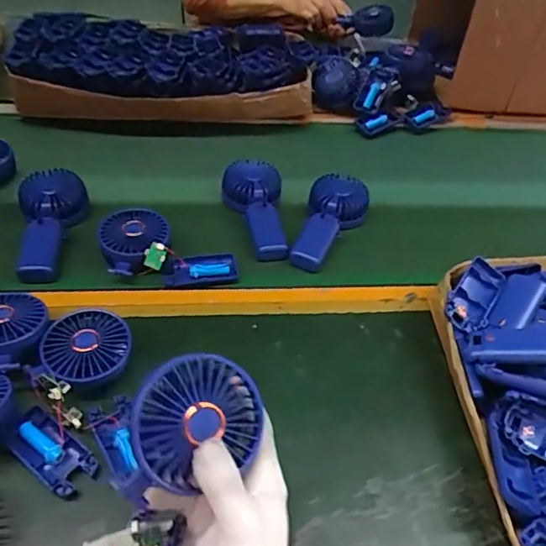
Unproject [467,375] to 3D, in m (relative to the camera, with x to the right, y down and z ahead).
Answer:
(0.197, 0.104, 0.540)

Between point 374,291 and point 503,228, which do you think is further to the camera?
point 503,228

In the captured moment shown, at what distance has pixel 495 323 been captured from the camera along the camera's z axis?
57.4 cm

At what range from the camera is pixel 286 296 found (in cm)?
65.0

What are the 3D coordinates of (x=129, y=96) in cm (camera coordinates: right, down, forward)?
(-22.6, -27.8, 83.8)

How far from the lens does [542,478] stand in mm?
492

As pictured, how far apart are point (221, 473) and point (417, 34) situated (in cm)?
116.1

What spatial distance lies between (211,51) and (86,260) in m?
0.482

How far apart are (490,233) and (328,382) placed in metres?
0.366

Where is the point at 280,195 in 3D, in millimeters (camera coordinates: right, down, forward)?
(11, -111, 761)

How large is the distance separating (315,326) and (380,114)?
0.491 meters

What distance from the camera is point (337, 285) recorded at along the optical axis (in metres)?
0.672

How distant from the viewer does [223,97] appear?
86.8cm

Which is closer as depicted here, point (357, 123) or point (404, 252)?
point (404, 252)

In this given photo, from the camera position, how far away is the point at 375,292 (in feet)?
2.201

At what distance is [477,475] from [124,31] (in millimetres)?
842

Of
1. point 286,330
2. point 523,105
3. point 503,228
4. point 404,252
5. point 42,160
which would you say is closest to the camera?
point 286,330

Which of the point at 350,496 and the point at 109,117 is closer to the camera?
the point at 350,496

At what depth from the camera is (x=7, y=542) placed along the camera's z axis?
17.46 inches

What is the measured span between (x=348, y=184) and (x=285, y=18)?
668 millimetres

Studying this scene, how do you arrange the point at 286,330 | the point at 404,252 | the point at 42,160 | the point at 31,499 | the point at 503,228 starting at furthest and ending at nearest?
the point at 42,160
the point at 503,228
the point at 404,252
the point at 286,330
the point at 31,499

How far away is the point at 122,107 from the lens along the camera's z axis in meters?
0.863

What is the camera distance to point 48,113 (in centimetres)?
89.1
